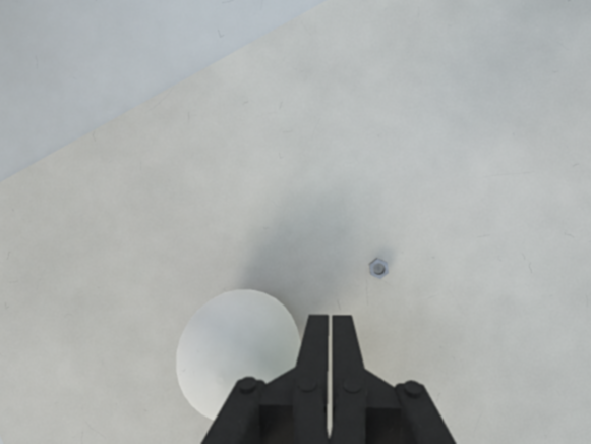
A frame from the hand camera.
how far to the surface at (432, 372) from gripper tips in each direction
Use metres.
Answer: right 0.056 / down 0.057 / forward 0.050
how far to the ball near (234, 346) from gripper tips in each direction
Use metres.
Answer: left 0.038 / down 0.014 / forward 0.008
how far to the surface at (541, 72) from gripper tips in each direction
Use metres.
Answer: right 0.117 / up 0.103 / forward 0.088
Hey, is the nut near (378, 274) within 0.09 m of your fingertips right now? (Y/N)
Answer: Y
